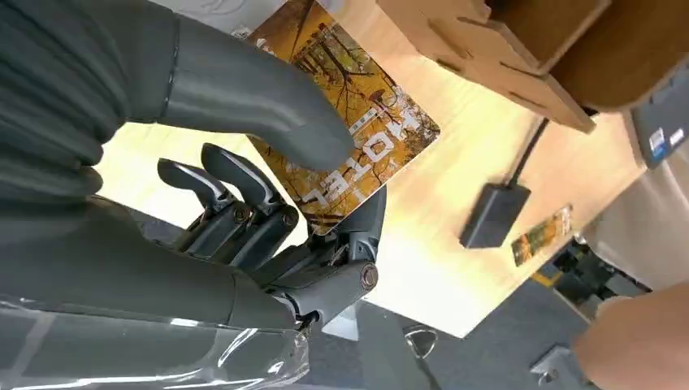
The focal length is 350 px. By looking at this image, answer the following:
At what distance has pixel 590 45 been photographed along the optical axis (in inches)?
6.13

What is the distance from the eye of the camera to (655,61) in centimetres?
13.5

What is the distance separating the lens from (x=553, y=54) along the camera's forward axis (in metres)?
0.135

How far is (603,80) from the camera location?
0.482ft

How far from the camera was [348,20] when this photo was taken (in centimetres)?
26.9

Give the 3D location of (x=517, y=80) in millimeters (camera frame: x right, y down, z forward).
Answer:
(85, -57, 172)

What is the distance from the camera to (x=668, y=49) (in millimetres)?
133

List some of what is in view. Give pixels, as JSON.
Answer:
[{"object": "card", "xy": [376, 140]}]

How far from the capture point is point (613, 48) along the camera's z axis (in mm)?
148

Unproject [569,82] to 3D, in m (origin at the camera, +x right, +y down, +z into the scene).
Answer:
(0.101, -0.052, 0.158)

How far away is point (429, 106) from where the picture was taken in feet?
1.112
